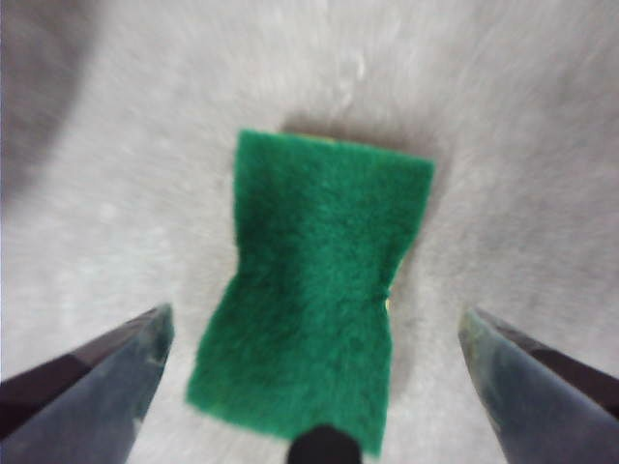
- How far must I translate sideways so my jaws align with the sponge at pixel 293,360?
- Left 8 mm.
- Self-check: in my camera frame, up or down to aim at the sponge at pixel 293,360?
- Down.
